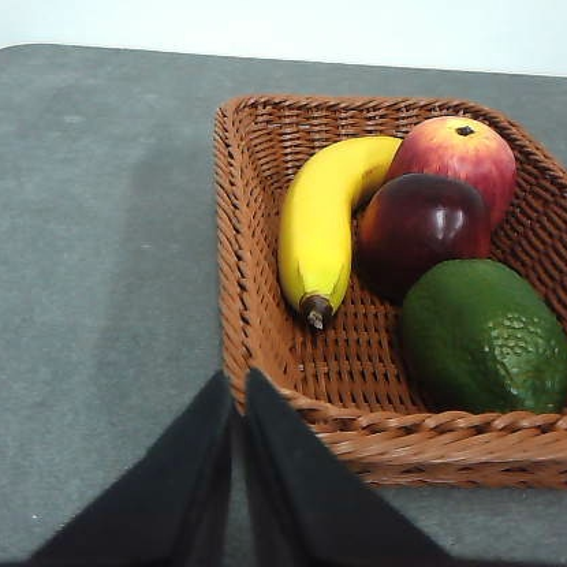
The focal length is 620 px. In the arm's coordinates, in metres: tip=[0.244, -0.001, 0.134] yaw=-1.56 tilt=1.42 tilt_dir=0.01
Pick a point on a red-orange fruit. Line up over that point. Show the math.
Red-orange fruit: at (457, 153)
Going straight down, the gripper lands: below the picture
Gap right in the picture ≈ 0.116 m
Gap up in the picture ≈ 0.220 m
Picture right, in the arm's axes = (cos(yaw), sin(yaw)) = (cos(-1.56), sin(-1.56)) = (0.011, -1.000)
Picture up, in the arm's axes = (-sin(yaw), cos(yaw)) = (1.000, 0.011)
Move = gap right × picture right + gap up × picture up = 0.116 × (0.011, -1.000) + 0.220 × (1.000, 0.011) = (0.221, -0.114) m
Goal = tip + move = (0.244, -0.001) + (0.221, -0.114) = (0.465, -0.115) m
Length of the move = √(0.221² + (-0.114)²) = 0.249 m
Lined up to begin with (within 0.02 m)? 0.249 ≥ 0.02, so no
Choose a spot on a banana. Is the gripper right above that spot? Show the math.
Banana: at (321, 223)
Going straight down, the gripper lands: below the picture
Gap right in the picture ≈ 0.043 m
Gap up in the picture ≈ 0.185 m
Picture right, in the arm's axes = (cos(yaw), sin(yaw)) = (cos(-1.56), sin(-1.56)) = (0.011, -1.000)
Picture up, in the arm's axes = (-sin(yaw), cos(yaw)) = (1.000, 0.011)
Move = gap right × picture right + gap up × picture up = 0.043 × (0.011, -1.000) + 0.185 × (1.000, 0.011) = (0.185, -0.041) m
Goal = tip + move = (0.244, -0.001) + (0.185, -0.041) = (0.429, -0.042) m
Length of the move = √(0.185² + (-0.041)²) = 0.189 m
Lined up (within 0.02 m)? 0.189 ≥ 0.02, so no
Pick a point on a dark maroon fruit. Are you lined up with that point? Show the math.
Dark maroon fruit: at (422, 223)
Going straight down, the gripper lands: below the picture
Gap right in the picture ≈ 0.087 m
Gap up in the picture ≈ 0.166 m
Picture right, in the arm's axes = (cos(yaw), sin(yaw)) = (cos(-1.56), sin(-1.56)) = (0.011, -1.000)
Picture up, in the arm's axes = (-sin(yaw), cos(yaw)) = (1.000, 0.011)
Move = gap right × picture right + gap up × picture up = 0.087 × (0.011, -1.000) + 0.166 × (1.000, 0.011) = (0.167, -0.085) m
Goal = tip + move = (0.244, -0.001) + (0.167, -0.085) = (0.411, -0.086) m
Length of the move = √(0.167² + (-0.085)²) = 0.187 m
Lined up (within 0.02 m)? 0.187 ≥ 0.02, so no
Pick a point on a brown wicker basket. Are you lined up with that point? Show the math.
Brown wicker basket: at (243, 265)
Going straight down, the gripper lands: below the picture
Gap right in the picture ≈ 0.002 m
Gap up in the picture ≈ 0.124 m
Picture right, in the arm's axes = (cos(yaw), sin(yaw)) = (cos(-1.56), sin(-1.56)) = (0.011, -1.000)
Picture up, in the arm's axes = (-sin(yaw), cos(yaw)) = (1.000, 0.011)
Move = gap right × picture right + gap up × picture up = 0.002 × (0.011, -1.000) + 0.124 × (1.000, 0.011) = (0.124, -0.001) m
Goal = tip + move = (0.244, -0.001) + (0.124, -0.001) = (0.368, -0.002) m
Length of the move = √(0.124² + (-0.001)²) = 0.124 m
Lined up (within 0.02 m)? 0.124 ≥ 0.02, so no
